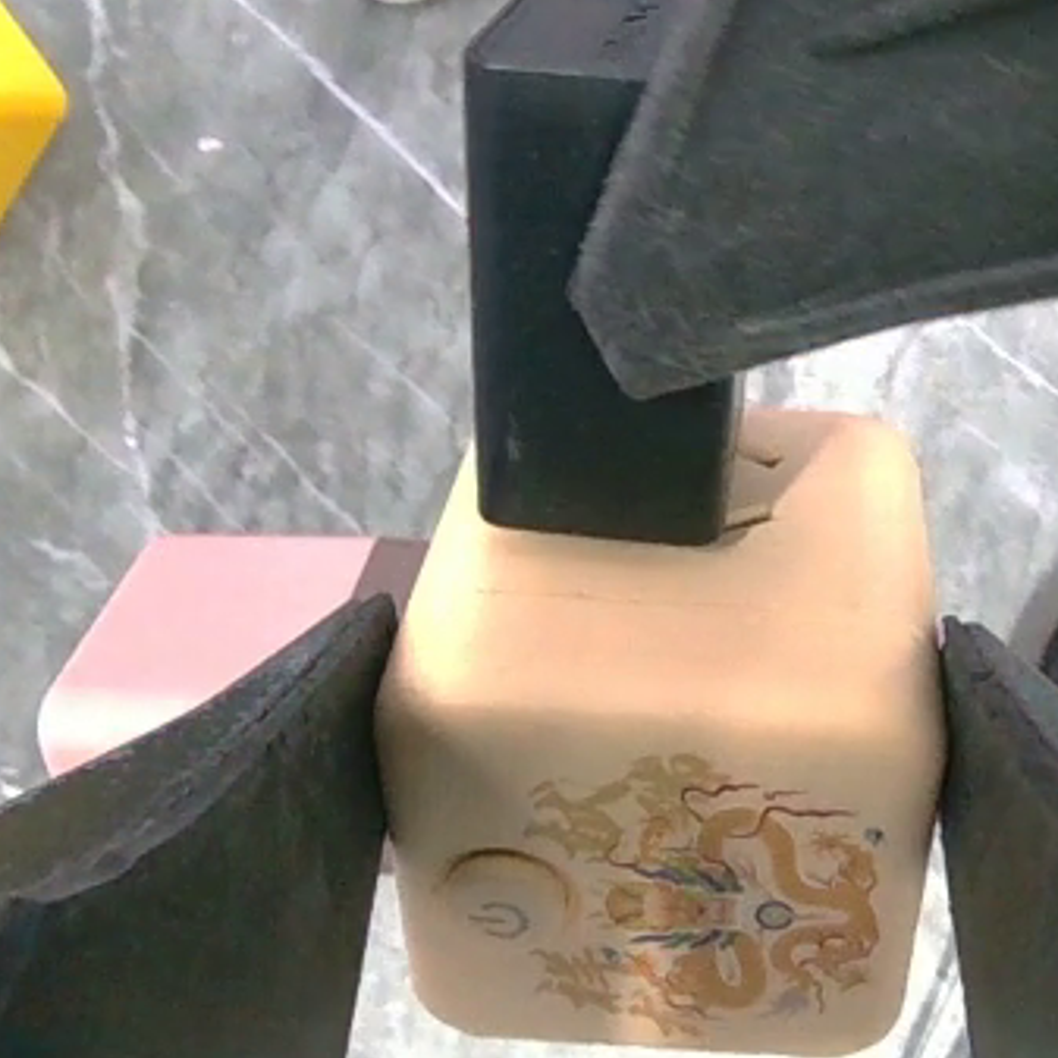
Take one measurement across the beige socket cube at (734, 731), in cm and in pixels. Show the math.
True size ≈ 5.4 cm
Endpoints: (378, 731), (943, 731)
Size in the image = 943 - 378 = 565 px
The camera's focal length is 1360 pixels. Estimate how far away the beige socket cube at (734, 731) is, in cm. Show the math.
Depth = focal length · true size / size in the image = 1360 · 5.4 / 565 = 13.0 cm
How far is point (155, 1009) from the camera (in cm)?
8.4
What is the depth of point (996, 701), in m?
0.118
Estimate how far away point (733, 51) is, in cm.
10.5
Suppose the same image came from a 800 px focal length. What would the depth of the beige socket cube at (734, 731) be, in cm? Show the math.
Depth = focal length · true size / size in the image = 800 · 5.4 / 565 = 7.6 cm
